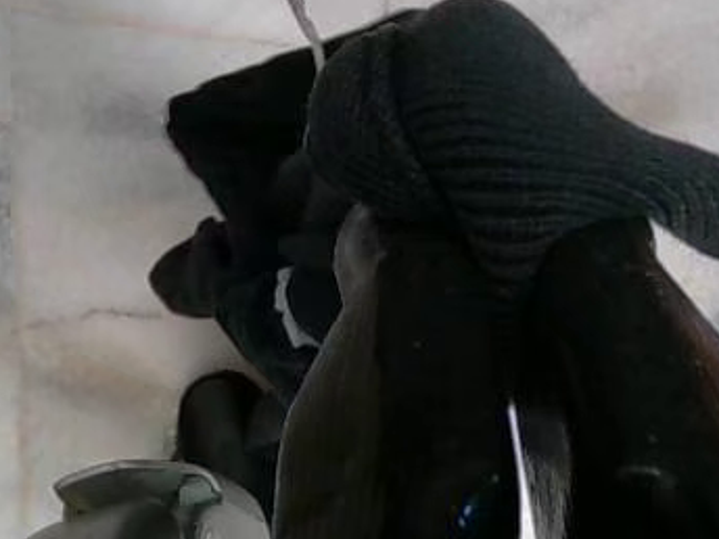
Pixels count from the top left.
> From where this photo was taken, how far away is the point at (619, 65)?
69.2 cm
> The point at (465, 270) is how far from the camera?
7.3 cm
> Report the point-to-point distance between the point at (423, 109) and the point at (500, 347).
2.4 cm
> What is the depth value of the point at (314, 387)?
7.1 cm
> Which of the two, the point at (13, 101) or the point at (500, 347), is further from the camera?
The point at (13, 101)
